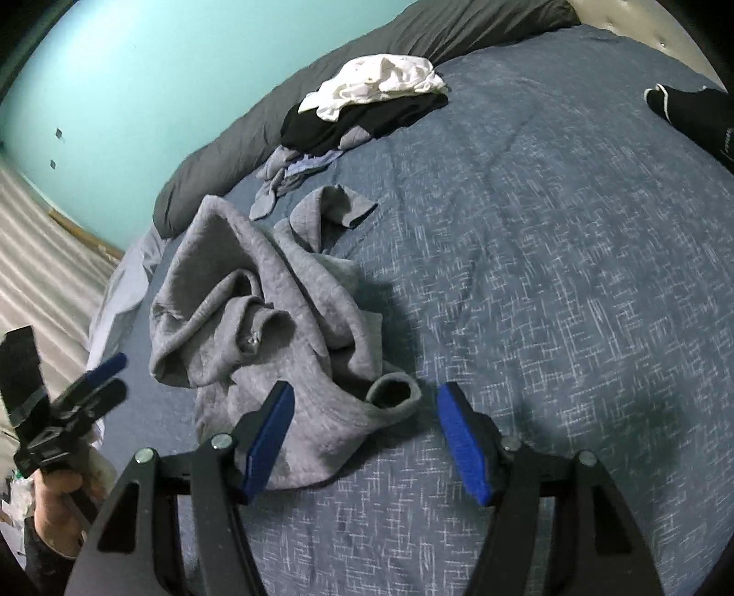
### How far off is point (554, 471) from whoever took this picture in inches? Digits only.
2.4

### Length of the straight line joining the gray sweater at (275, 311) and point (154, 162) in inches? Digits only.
60.6

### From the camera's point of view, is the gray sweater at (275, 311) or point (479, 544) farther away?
gray sweater at (275, 311)

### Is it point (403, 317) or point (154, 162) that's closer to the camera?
point (403, 317)

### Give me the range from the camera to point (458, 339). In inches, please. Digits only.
8.4

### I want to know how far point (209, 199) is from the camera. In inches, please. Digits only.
8.0

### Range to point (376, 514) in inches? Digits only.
6.9

